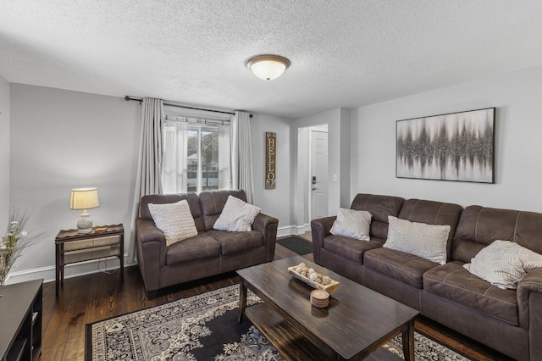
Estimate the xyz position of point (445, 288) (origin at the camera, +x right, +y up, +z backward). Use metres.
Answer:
(1.45, -0.90, -2.10)

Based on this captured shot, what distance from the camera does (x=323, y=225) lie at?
345 centimetres

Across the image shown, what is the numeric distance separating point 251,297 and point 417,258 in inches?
69.5

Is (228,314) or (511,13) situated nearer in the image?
(511,13)

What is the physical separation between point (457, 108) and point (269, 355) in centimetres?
331

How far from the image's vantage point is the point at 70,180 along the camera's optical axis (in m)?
3.27

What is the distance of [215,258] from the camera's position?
3.07m

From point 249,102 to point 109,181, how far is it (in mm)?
2290

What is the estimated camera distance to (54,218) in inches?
125

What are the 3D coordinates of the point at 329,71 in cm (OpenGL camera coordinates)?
(61, 112, -260)

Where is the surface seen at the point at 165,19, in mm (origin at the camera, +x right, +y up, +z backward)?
(-707, 1076, -1695)

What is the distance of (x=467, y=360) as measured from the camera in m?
1.83

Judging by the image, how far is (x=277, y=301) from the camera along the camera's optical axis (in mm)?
1810

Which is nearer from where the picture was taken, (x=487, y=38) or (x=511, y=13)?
(x=511, y=13)

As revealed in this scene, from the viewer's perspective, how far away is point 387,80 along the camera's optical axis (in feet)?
9.40

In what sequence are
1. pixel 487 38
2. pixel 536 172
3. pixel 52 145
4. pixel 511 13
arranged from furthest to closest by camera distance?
pixel 52 145
pixel 536 172
pixel 487 38
pixel 511 13

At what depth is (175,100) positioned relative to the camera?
12.4 ft

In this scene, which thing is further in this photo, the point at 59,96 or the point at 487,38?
the point at 59,96

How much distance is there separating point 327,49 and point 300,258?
6.45ft

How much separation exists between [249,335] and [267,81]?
2.56 metres

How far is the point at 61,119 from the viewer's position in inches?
126

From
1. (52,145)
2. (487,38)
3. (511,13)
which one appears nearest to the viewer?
(511,13)

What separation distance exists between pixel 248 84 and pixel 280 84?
383mm
